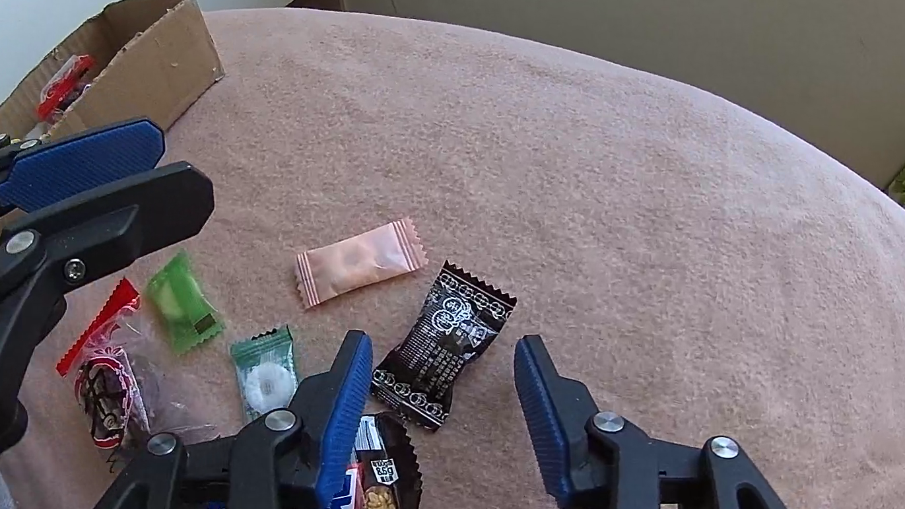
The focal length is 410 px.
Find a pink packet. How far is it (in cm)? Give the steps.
Position in the image: (357, 269)
Edges: (297, 283), (420, 240)
Size in pixels = √((420 − 297)² + (283 − 240)²) = 130 px
Actual size ≈ 4.9 cm
Depth = focal length × actual size / size in pixels = 410 × 4.9 / 130 = 15.5 cm
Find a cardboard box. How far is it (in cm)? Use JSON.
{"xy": [173, 54], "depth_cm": 17.8}
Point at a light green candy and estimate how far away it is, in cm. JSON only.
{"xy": [181, 302], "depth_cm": 13.9}
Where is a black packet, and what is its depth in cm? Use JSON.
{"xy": [445, 350], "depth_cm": 12.6}
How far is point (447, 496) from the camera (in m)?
0.109
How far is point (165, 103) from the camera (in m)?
0.189
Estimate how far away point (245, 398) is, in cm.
12.2
